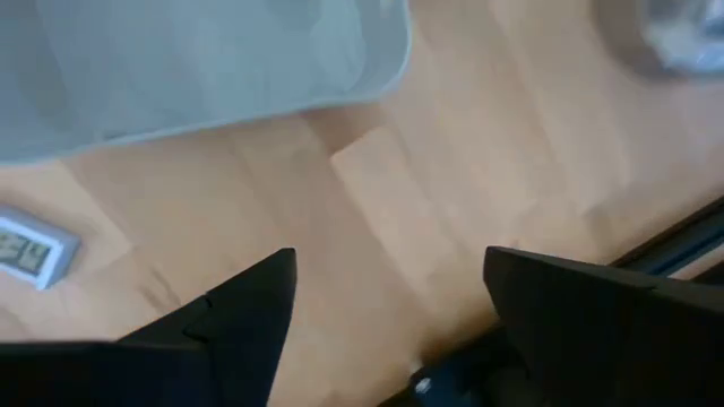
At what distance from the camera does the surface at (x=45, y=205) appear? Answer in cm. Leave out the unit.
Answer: 23.1
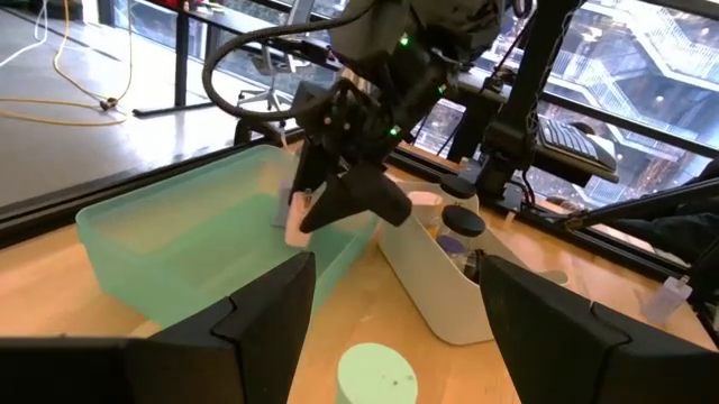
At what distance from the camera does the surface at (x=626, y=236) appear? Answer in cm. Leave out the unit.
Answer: 67.9
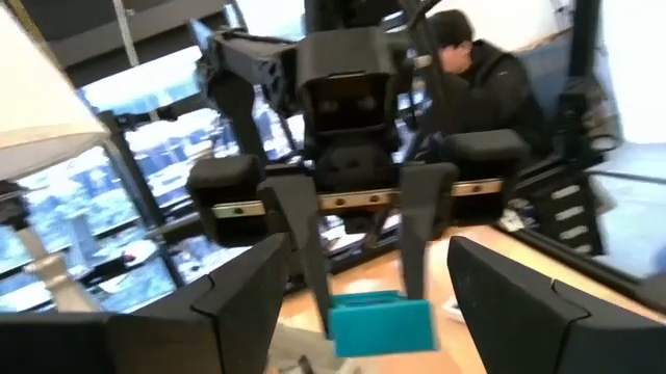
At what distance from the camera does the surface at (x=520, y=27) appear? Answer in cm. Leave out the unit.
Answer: 297.8
